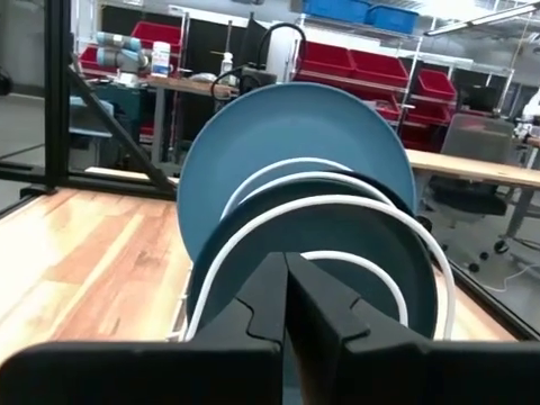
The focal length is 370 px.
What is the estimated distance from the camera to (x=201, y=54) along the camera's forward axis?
3.878 metres

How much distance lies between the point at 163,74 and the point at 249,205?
2355mm

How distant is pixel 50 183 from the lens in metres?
0.691

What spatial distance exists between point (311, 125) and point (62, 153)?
0.533 meters

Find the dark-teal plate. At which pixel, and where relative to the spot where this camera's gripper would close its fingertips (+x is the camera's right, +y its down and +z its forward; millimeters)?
(415,294), offset (110, 53, 181)

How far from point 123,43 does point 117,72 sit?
0.612ft

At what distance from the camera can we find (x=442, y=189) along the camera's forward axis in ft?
8.691

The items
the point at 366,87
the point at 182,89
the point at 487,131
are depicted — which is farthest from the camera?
the point at 366,87

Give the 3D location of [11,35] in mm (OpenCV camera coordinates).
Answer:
(-2821, -1826, 3733)

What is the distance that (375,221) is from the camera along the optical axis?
0.270 m

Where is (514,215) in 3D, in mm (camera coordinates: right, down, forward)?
(1925, 102, 2958)

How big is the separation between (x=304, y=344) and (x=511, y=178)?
2.393 metres

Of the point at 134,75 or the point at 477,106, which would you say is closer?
the point at 134,75

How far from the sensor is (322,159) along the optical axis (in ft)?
1.318

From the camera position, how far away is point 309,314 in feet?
0.245

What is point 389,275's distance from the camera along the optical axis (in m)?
0.282

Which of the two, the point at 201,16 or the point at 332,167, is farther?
the point at 201,16

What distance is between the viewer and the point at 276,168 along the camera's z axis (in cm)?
36.6
